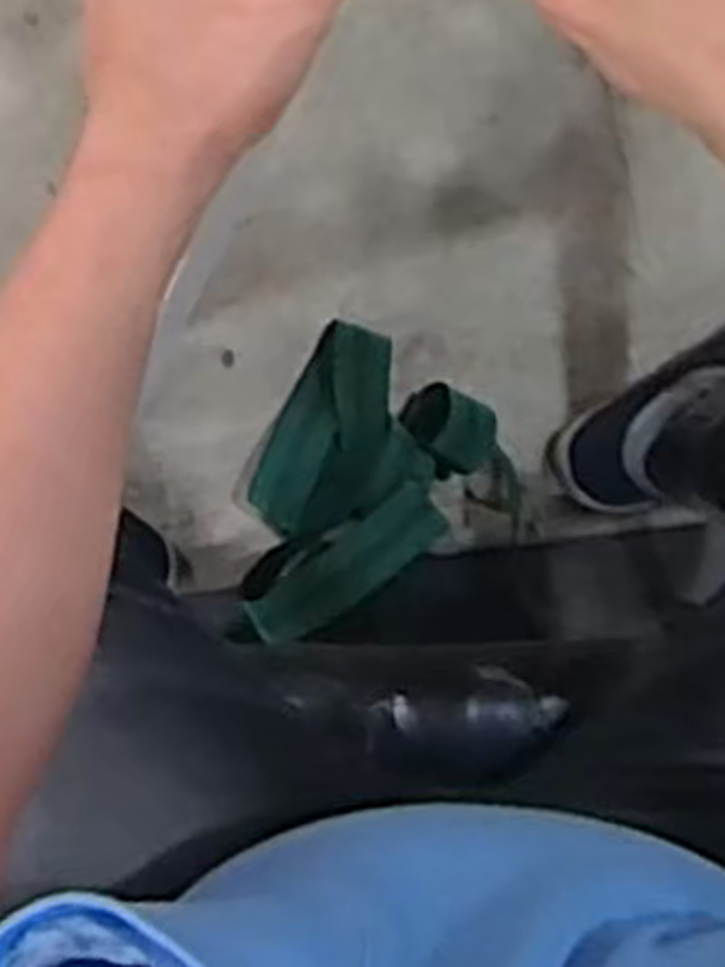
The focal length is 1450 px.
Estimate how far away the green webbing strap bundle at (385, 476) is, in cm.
108.8
